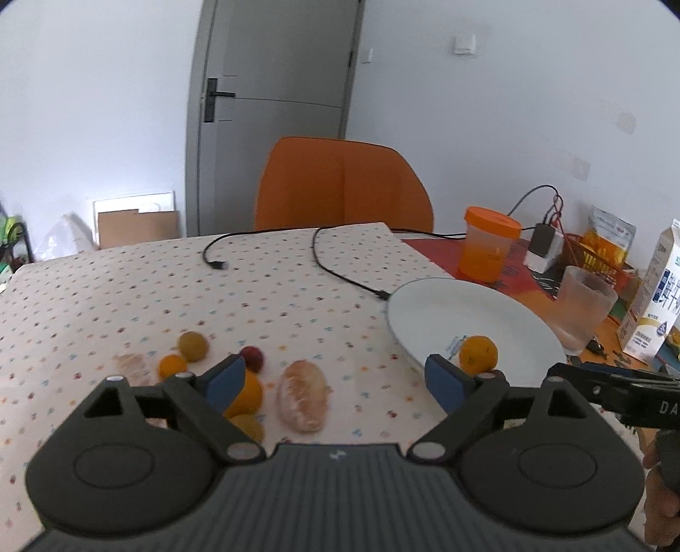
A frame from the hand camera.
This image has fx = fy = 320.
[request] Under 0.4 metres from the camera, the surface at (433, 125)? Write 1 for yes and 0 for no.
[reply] 0
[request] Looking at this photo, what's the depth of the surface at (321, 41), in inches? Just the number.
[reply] 51.6
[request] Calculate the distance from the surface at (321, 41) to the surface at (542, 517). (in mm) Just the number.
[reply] 1841
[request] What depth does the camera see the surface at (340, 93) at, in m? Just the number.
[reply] 1.514
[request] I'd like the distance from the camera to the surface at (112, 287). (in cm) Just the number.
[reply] 31.7
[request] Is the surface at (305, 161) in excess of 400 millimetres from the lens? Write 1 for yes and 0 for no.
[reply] 1
